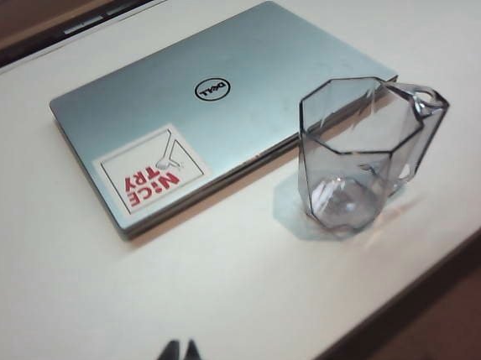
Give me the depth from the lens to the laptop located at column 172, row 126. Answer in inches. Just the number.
15.6
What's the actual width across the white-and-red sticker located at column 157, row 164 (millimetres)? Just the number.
85
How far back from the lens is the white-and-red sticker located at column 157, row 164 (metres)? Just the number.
0.367
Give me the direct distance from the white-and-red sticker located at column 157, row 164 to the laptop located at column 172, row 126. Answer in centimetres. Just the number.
5.2
